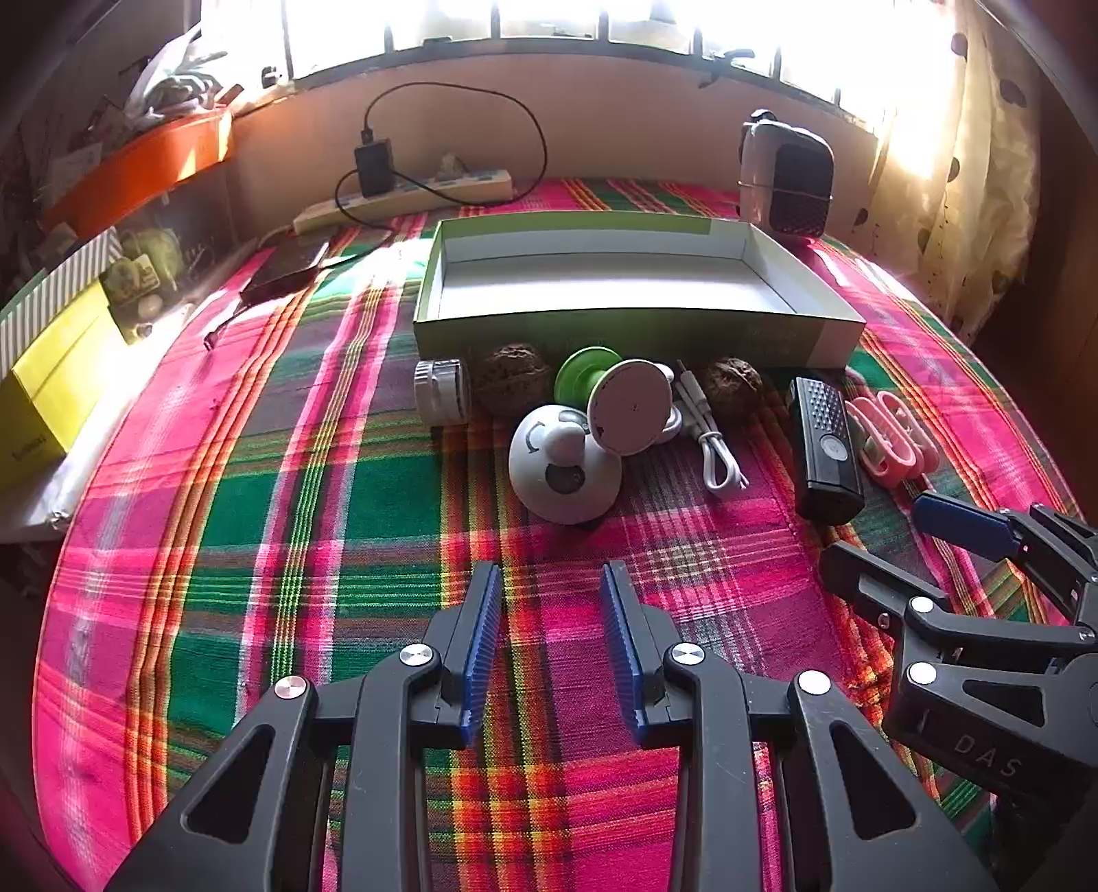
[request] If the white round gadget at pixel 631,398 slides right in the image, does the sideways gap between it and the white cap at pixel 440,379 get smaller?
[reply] no
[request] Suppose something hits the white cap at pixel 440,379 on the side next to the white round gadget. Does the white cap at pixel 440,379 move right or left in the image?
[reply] left
